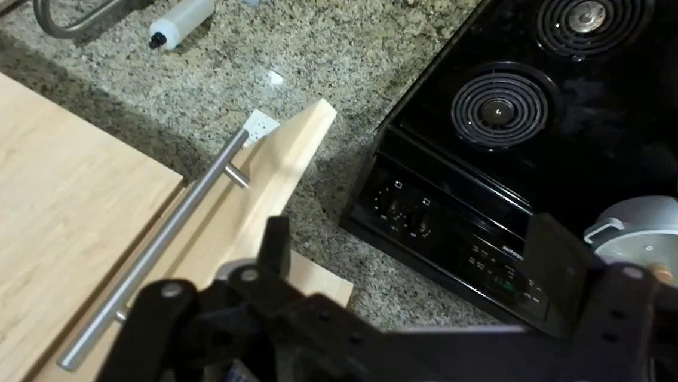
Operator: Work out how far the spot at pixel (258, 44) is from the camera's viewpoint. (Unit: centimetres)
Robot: about 107.6 cm
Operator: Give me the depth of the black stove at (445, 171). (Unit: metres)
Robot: about 1.052 m
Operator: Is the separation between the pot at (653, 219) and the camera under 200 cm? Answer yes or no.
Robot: yes
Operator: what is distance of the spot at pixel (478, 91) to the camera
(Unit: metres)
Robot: about 0.901 m
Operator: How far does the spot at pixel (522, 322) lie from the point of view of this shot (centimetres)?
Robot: about 98.0 cm
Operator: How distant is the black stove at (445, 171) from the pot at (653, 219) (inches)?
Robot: about 16.9 in
